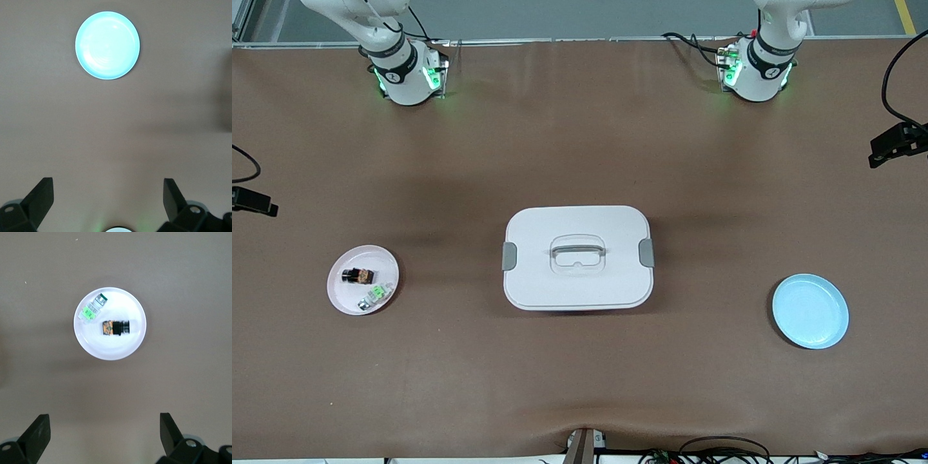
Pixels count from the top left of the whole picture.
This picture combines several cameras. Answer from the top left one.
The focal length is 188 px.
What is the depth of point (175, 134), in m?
0.604
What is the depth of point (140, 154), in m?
0.622
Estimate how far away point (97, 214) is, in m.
0.682
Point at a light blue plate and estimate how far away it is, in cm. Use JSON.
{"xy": [107, 44], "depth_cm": 54.4}
